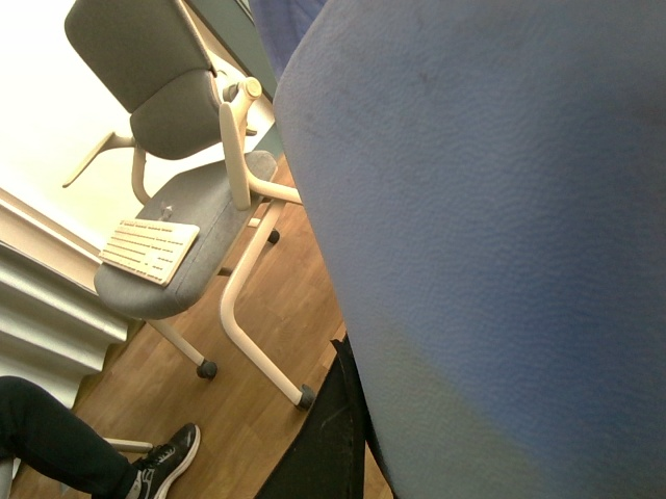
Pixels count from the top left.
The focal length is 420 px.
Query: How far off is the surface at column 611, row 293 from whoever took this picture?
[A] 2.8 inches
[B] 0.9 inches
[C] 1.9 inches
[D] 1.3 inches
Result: A
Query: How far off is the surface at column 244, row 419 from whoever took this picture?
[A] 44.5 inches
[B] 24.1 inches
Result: A
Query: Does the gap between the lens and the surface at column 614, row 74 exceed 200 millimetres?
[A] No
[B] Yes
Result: A
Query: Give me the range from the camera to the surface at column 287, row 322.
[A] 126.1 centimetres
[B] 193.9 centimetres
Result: A
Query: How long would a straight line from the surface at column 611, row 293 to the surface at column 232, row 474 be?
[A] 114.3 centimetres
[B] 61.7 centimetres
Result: A
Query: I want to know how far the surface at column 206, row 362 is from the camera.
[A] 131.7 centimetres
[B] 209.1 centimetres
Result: A
